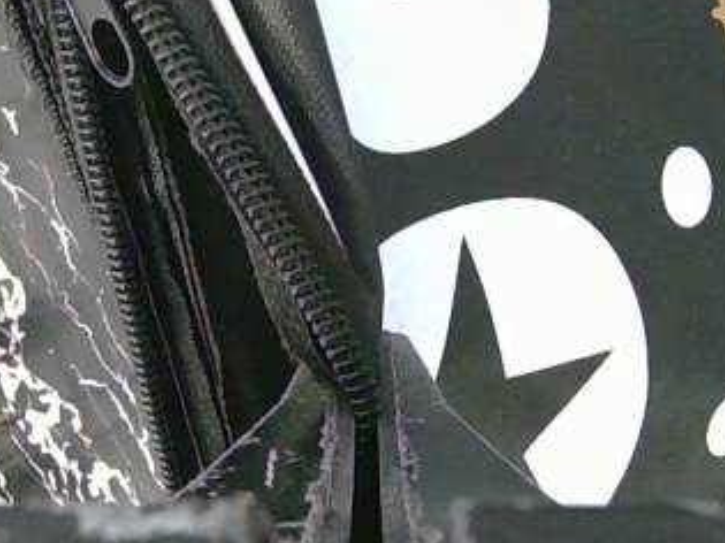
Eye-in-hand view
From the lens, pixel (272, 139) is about 0.107 m away.
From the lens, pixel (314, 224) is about 0.108 m away.
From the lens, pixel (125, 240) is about 0.115 m away.
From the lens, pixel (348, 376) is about 0.115 m away.
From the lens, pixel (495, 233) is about 0.158 m away.
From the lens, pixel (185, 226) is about 0.114 m away.
